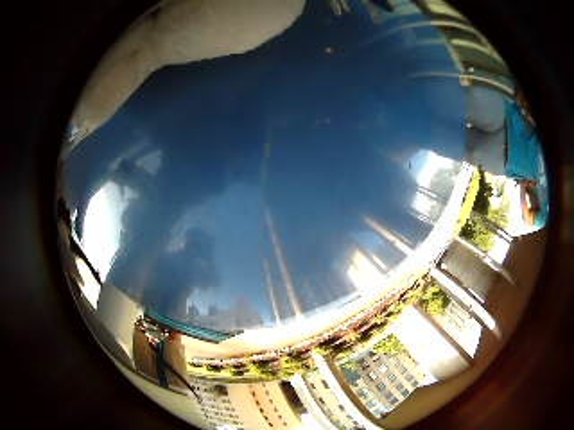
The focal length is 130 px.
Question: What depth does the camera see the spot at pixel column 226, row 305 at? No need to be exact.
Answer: 10 cm

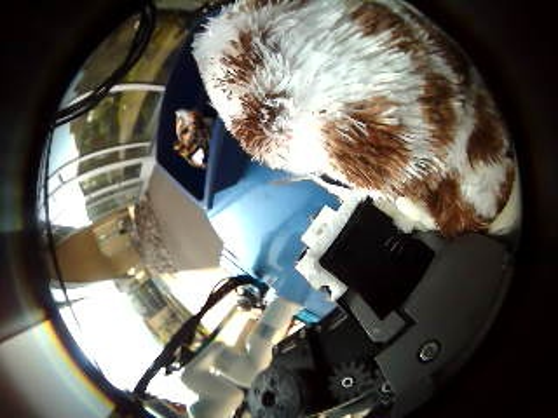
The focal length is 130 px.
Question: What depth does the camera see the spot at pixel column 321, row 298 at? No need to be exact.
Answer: 28 cm

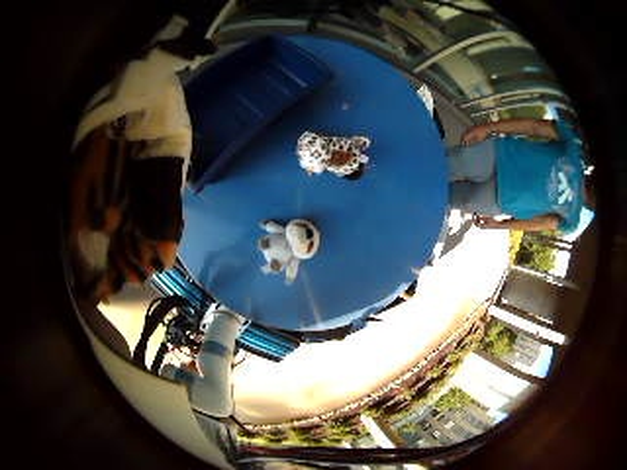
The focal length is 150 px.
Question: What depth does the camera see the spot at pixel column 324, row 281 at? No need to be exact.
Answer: 41 cm

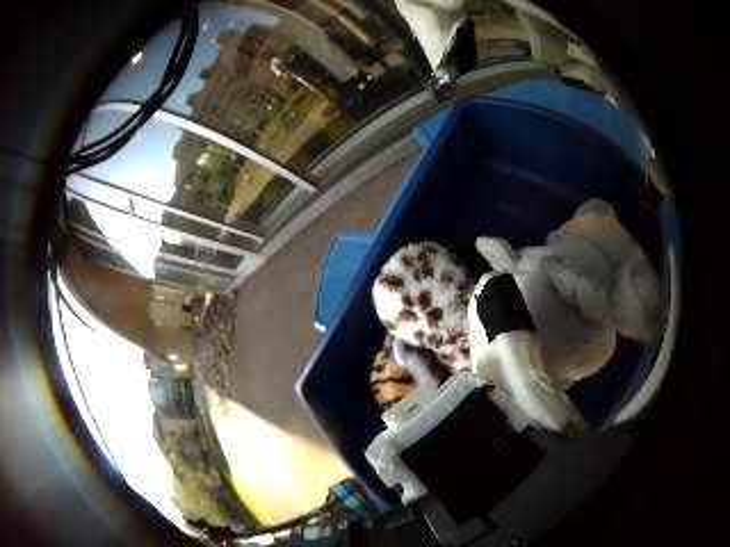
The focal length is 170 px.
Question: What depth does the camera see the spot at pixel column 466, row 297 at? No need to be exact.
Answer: 11 cm

